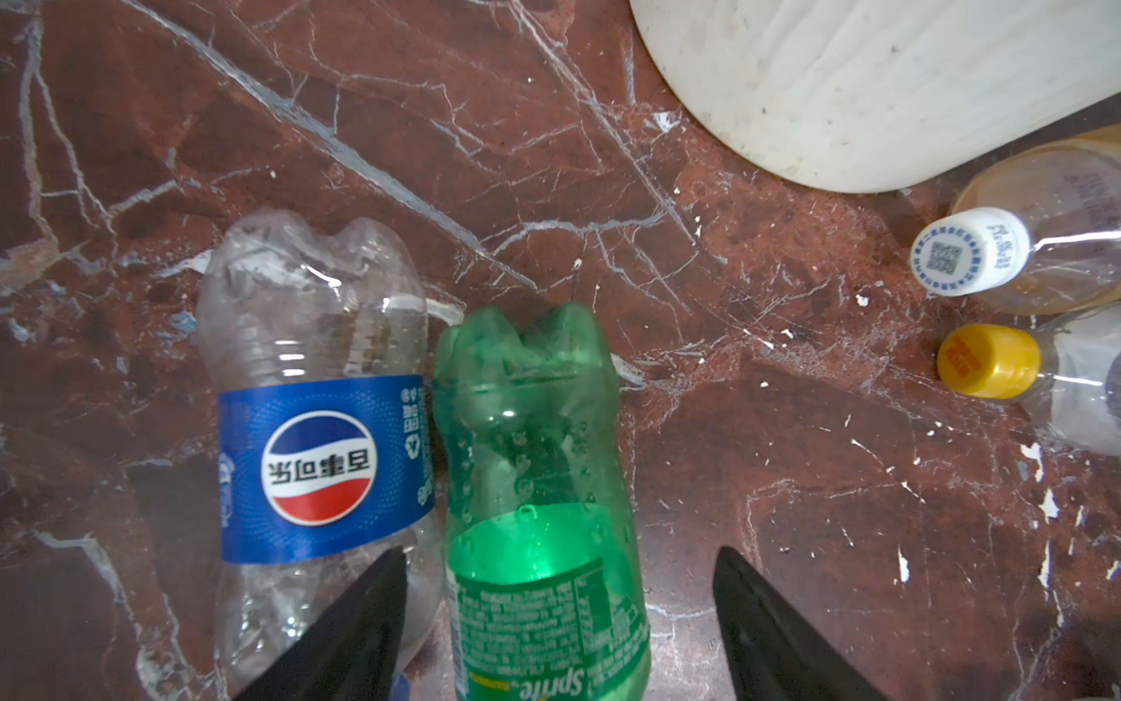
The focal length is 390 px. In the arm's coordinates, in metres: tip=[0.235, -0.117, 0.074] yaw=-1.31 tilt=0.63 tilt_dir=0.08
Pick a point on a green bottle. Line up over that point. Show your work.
Green bottle: pixel (550, 629)
Going straight down, the gripper lands at: (551, 564)
Offset right in the picture ≈ -0.001 m
Offset up in the picture ≈ -0.014 m
Picture right, in the arm's axes = (cos(yaw), sin(yaw)) = (cos(-1.31), sin(-1.31)) = (0.258, -0.966)
Picture up, in the arm's axes = (-sin(yaw), cos(yaw)) = (0.966, 0.258)
Move = offset right × picture right + offset up × picture up = -0.001 × (0.258, -0.966) + (-0.014) × (0.966, 0.258) = (-0.014, -0.003) m
New position = tip + move = (0.235, -0.117) + (-0.014, -0.003) = (0.221, -0.120) m
Distance to move = √((-0.014)² + (-0.003)²) = 0.014 m
Lined up before moving (within 0.02 m)? 0.014 < 0.02, so yes
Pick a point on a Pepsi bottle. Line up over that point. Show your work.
Pepsi bottle: pixel (313, 319)
Going straight down, the gripper lands at: (551, 564)
Offset right in the picture ≈ -0.065 m
Offset up in the picture ≈ 0.060 m
Picture right, in the arm's axes = (cos(yaw), sin(yaw)) = (cos(-1.31), sin(-1.31)) = (0.258, -0.966)
Picture up, in the arm's axes = (-sin(yaw), cos(yaw)) = (0.966, 0.258)
Move = offset right × picture right + offset up × picture up = -0.065 × (0.258, -0.966) + 0.060 × (0.966, 0.258) = (0.041, 0.078) m
New position = tip + move = (0.235, -0.117) + (0.041, 0.078) = (0.276, -0.039) m
Distance to move = √(0.041² + 0.078²) = 0.088 m
Lined up before moving (within 0.02 m)? 0.088 ≥ 0.02, so no
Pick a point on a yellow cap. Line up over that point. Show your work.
Yellow cap: pixel (990, 358)
Going straight down, the gripper lands at: (551, 564)
Offset right in the picture ≈ 0.188 m
Offset up in the picture ≈ 0.056 m
Picture right, in the arm's axes = (cos(yaw), sin(yaw)) = (cos(-1.31), sin(-1.31)) = (0.258, -0.966)
Picture up, in the arm's axes = (-sin(yaw), cos(yaw)) = (0.966, 0.258)
Move = offset right × picture right + offset up × picture up = 0.188 × (0.258, -0.966) + 0.056 × (0.966, 0.258) = (0.103, -0.167) m
New position = tip + move = (0.235, -0.117) + (0.103, -0.167) = (0.338, -0.284) m
Distance to move = √(0.103² + (-0.167)²) = 0.196 m
Lined up before moving (within 0.02 m)? 0.196 ≥ 0.02, so no
